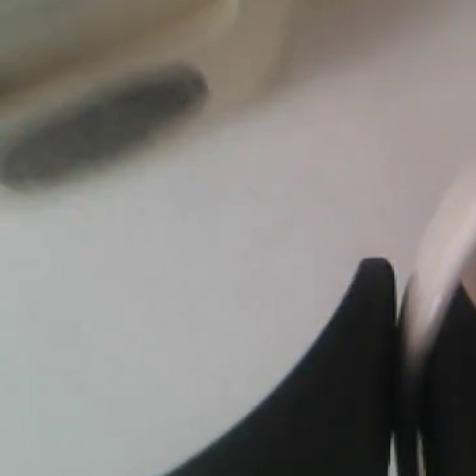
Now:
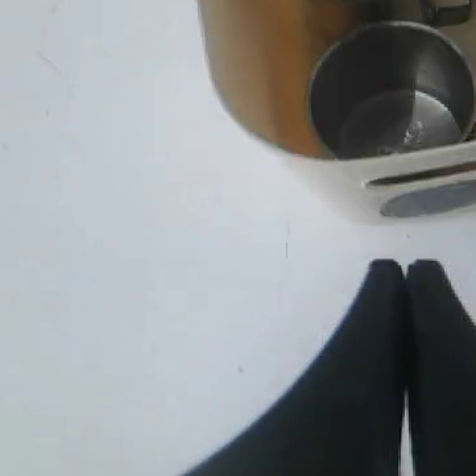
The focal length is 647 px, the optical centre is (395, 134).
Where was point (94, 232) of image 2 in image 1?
out of view
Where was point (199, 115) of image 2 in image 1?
out of view
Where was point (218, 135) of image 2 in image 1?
out of view
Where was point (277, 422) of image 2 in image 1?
on the gripper
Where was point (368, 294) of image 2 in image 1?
on the gripper
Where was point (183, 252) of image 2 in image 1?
out of view
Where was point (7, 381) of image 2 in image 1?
out of view
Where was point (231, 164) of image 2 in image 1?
out of view
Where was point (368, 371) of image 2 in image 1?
on the gripper
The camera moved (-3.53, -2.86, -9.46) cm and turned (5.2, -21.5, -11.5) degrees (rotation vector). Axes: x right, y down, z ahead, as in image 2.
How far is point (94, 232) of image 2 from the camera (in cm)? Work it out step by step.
Same point in image 1: out of view, so can't triangulate
Depth by eye ≈ 38.9 cm
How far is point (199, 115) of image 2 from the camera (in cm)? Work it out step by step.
Same point in image 1: out of view, so can't triangulate
Depth by eye ≈ 41.5 cm
